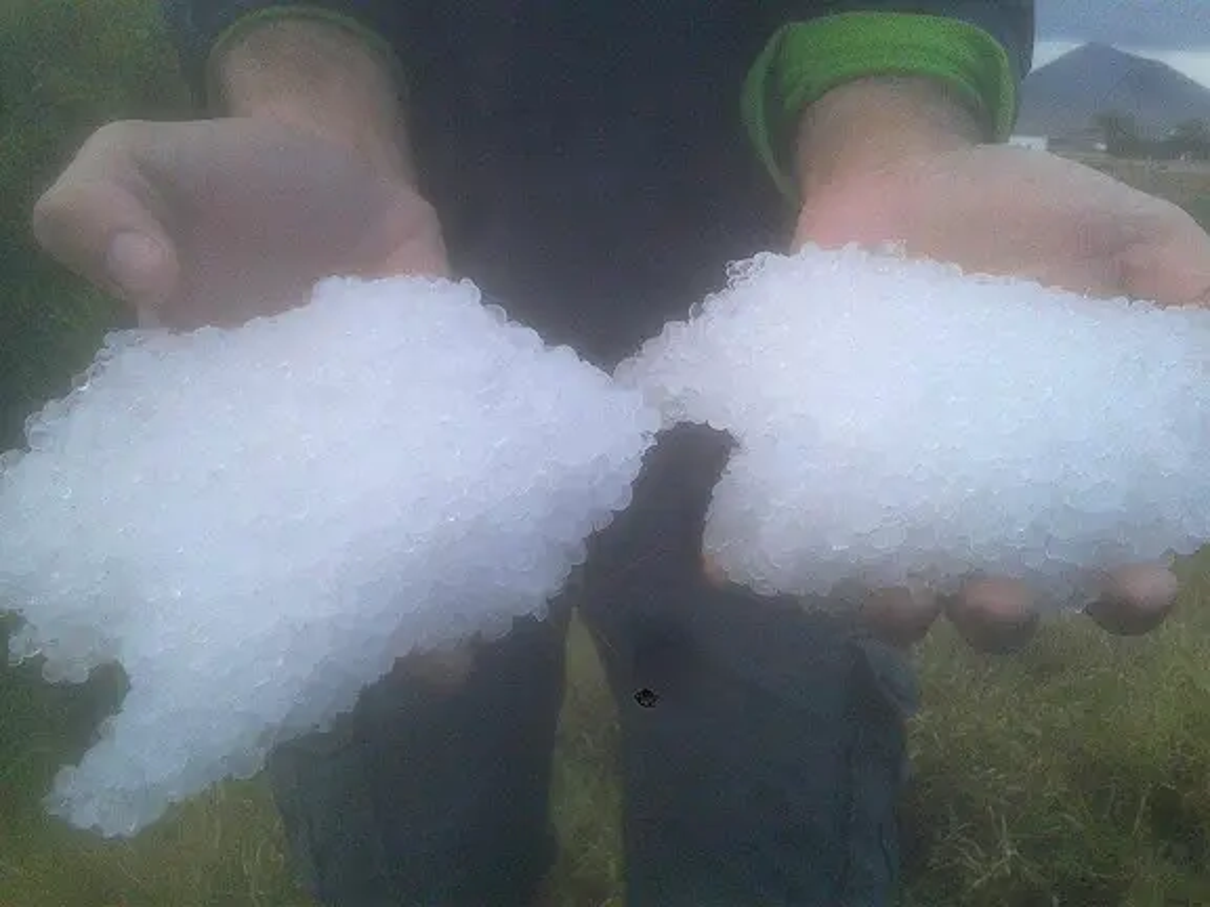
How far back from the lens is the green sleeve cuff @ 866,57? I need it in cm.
65.0 cm
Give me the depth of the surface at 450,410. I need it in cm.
54.0 cm
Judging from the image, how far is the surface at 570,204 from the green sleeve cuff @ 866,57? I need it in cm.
14.0 cm
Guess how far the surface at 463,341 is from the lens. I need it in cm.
56.3 cm
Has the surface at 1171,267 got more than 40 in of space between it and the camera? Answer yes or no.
no
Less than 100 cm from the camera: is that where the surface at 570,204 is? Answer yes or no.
yes
